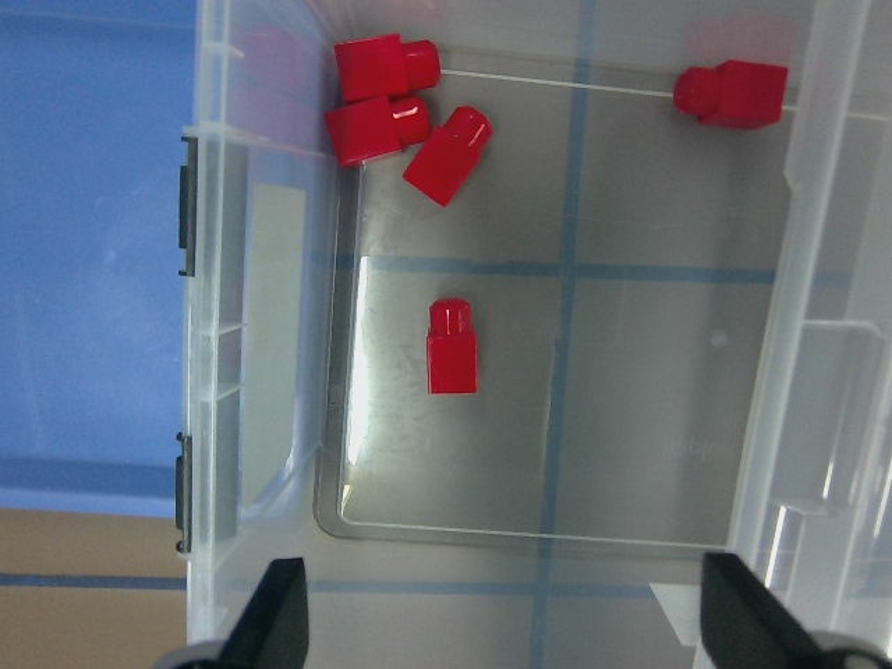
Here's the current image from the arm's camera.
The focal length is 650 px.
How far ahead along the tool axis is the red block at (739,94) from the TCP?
That'd be 23.8 centimeters.
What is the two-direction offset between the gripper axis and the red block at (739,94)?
Move the gripper 15.4 centimeters right and 17.3 centimeters up.
